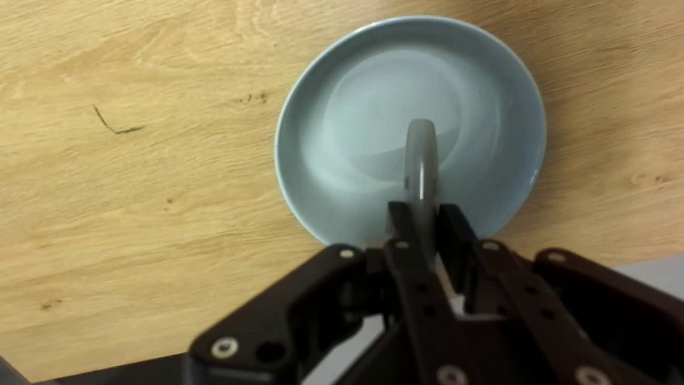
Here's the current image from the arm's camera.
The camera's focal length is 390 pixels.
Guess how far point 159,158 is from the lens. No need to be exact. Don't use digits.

Thirty-four centimetres.

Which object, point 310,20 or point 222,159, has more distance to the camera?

Point 222,159.

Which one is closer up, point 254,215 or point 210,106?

Point 210,106.

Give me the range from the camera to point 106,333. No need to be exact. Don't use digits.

Forty-five centimetres.

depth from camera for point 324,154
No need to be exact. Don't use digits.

Thirty-two centimetres.

